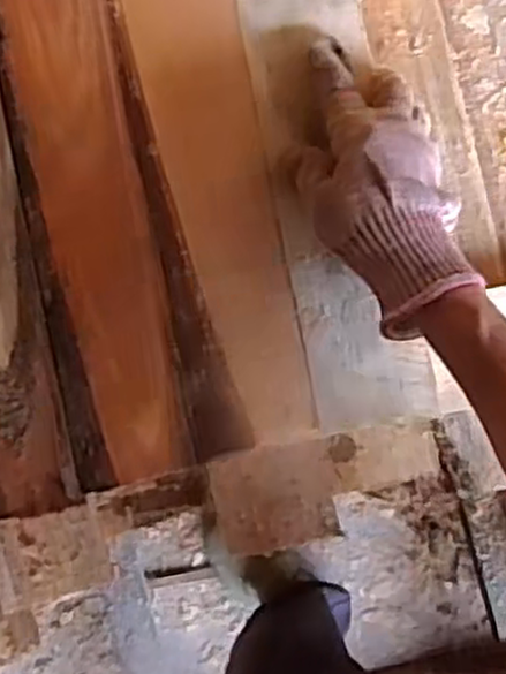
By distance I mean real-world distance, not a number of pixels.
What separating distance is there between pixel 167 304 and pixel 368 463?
162 mm

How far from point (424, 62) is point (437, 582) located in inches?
33.09

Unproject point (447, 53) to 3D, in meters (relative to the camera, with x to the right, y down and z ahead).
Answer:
(0.126, -0.184, 0.559)

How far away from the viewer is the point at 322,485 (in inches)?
21.81

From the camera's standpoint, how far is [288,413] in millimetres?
515

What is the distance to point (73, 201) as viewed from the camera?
51.1 centimetres

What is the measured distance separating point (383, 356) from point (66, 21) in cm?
26.7

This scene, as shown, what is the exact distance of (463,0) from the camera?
22.17 inches

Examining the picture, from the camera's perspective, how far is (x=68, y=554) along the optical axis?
552 mm

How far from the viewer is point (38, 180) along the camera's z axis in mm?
509

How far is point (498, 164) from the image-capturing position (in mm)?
563

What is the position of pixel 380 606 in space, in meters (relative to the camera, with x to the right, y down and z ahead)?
(0.175, 0.365, 1.207)

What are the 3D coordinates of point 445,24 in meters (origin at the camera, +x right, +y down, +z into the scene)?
(0.126, -0.204, 0.561)

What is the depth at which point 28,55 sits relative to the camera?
1.670 feet

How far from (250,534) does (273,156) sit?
0.769ft

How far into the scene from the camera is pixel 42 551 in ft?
1.81

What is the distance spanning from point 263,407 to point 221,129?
0.16 metres

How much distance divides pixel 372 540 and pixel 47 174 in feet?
2.77
